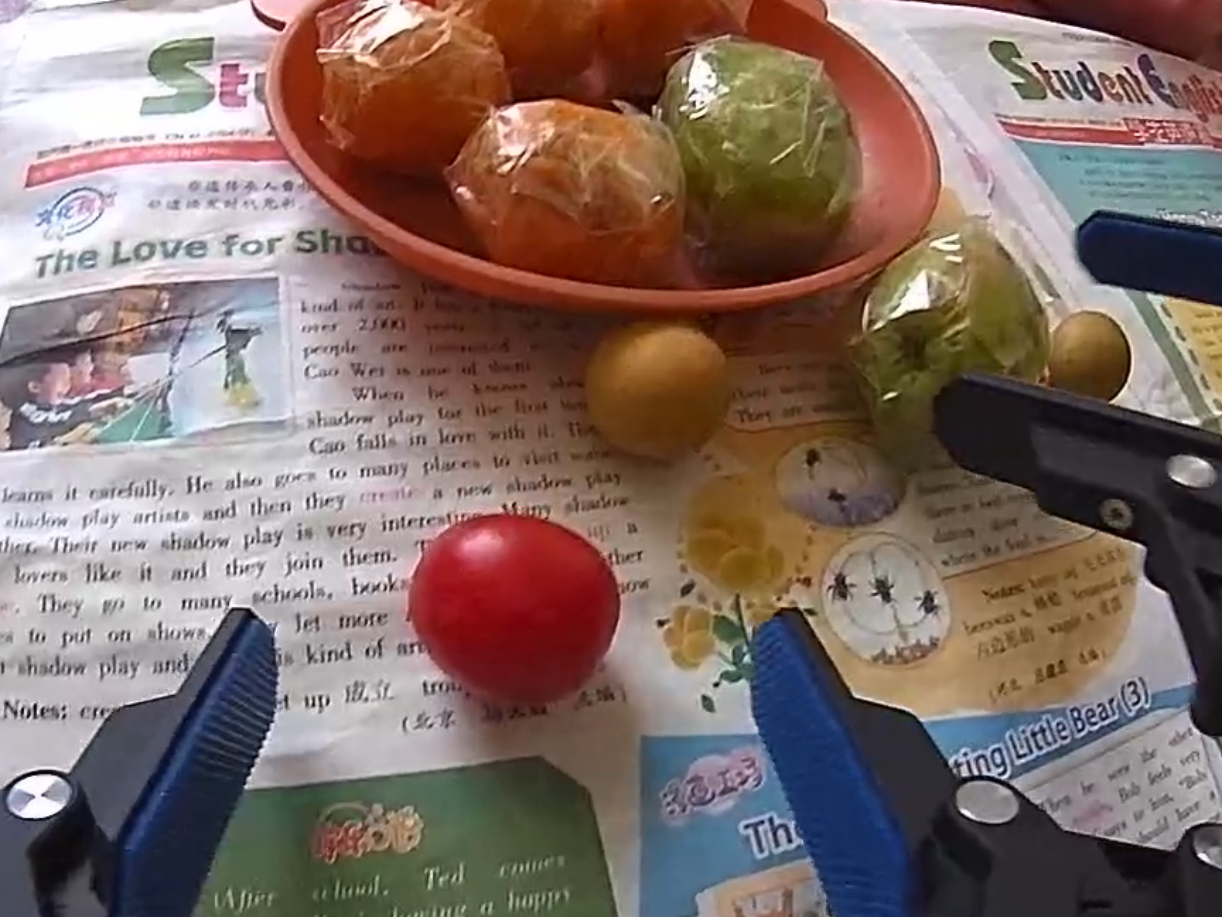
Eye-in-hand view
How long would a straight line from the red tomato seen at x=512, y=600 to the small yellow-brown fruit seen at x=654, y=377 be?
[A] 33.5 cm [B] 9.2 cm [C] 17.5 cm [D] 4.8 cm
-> D
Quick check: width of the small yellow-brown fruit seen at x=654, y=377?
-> 2.5 cm
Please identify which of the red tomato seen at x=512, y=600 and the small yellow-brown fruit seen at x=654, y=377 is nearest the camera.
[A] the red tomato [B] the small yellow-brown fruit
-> A
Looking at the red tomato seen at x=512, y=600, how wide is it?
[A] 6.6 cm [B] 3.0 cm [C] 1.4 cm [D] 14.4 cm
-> B
